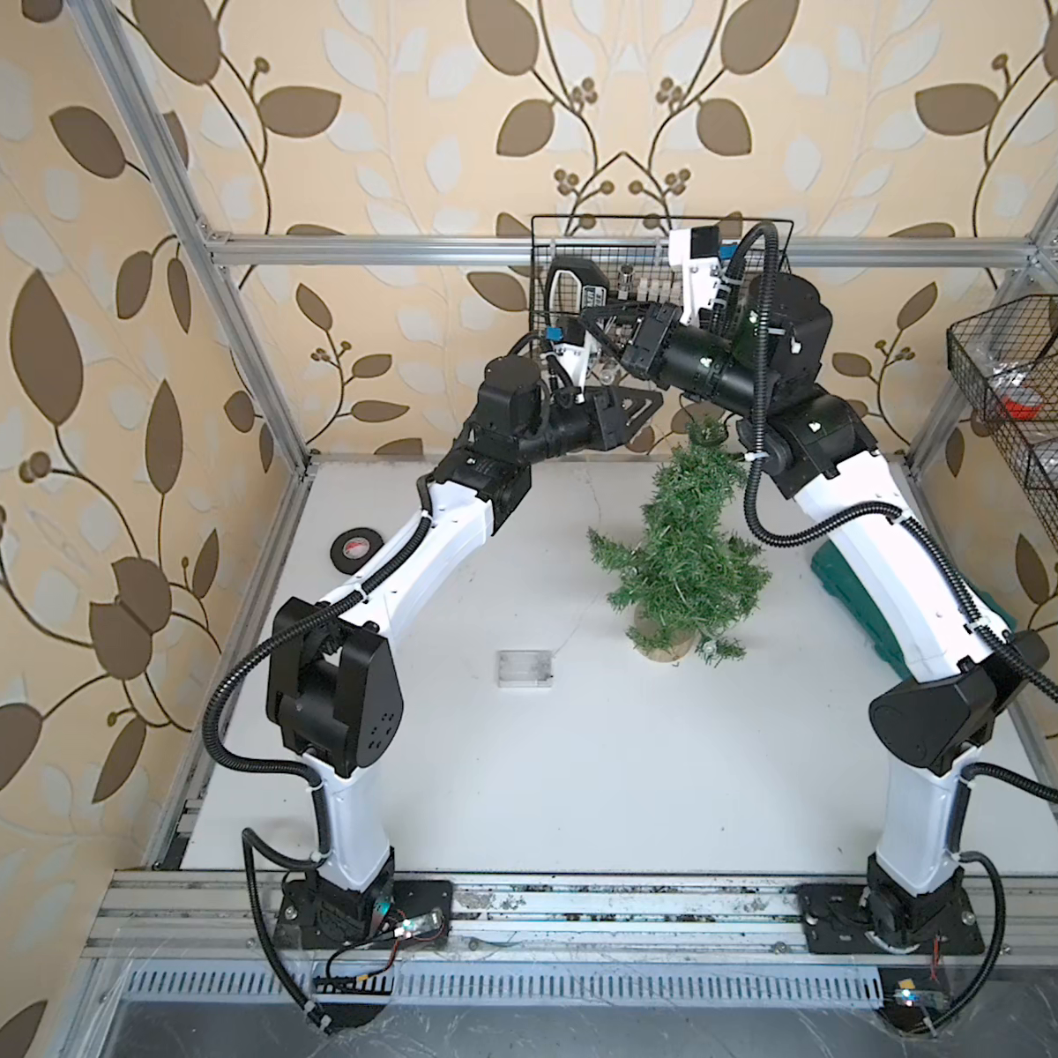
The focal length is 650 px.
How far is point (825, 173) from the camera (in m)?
0.87
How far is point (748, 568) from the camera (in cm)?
81.0
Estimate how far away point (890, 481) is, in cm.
52.6
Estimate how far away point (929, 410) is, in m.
1.18
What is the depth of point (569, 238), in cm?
93.8
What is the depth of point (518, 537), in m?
0.91
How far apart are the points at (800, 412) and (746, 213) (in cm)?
50.6
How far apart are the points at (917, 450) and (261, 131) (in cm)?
118.9
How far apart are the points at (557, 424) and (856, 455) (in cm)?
30.3
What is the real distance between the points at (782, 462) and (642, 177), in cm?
54.8
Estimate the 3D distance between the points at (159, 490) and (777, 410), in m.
0.79
